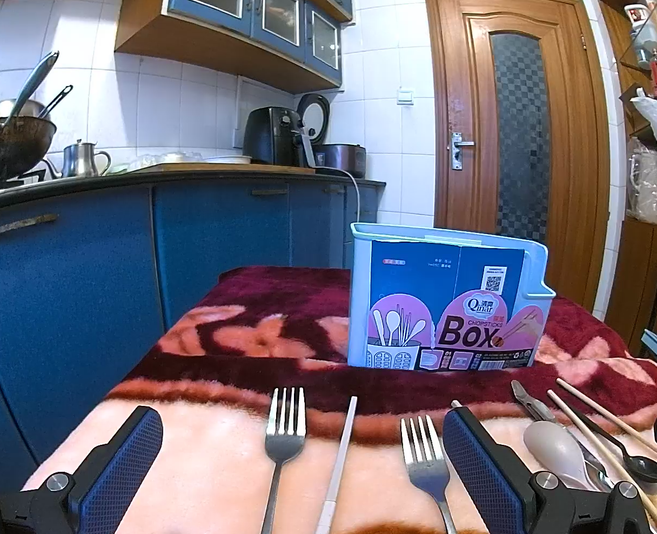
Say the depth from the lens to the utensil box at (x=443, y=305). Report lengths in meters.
0.242
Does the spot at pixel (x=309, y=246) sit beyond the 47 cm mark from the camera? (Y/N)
Y
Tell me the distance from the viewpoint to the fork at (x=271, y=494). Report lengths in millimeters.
135
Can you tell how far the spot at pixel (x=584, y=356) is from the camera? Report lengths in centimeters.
30.4
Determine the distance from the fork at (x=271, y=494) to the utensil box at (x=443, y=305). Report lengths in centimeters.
17.8
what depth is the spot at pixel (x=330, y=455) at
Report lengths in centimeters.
16.6
